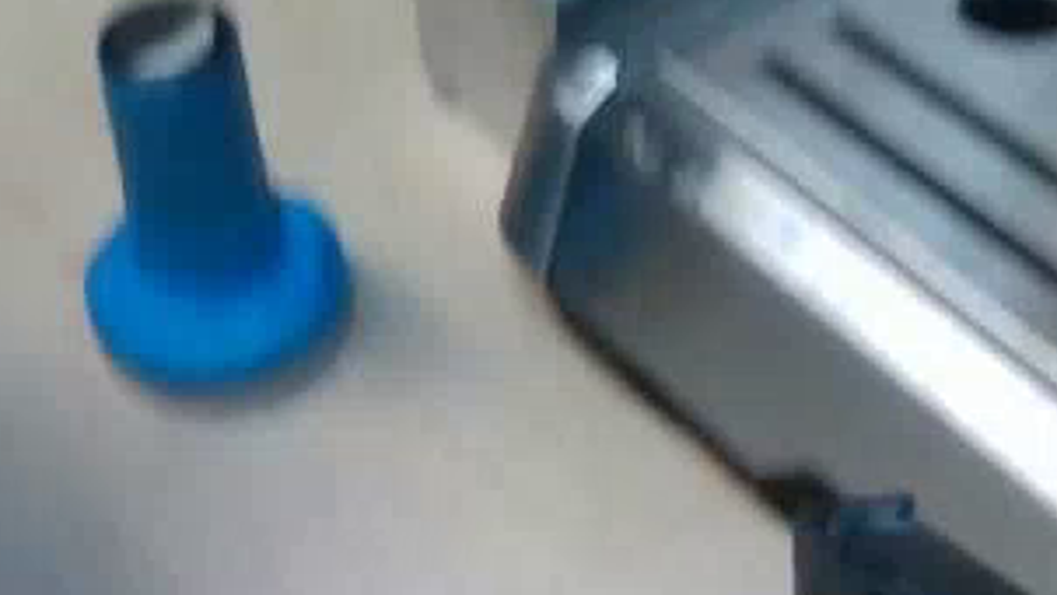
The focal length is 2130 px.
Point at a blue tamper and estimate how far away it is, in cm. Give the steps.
Position in the image: (208, 218)
Opposite edges: (98, 39), (264, 382)
Span in the image = √((264 − 98)² + (382 − 39)²) = 381 px
Physical span ≈ 7.1 cm
Distance from the camera = focal length × physical span / span in the image = 2130 × 7.1 / 381 = 39.7 cm
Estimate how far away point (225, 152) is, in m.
0.37
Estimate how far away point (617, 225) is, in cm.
36.6
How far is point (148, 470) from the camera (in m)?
0.39
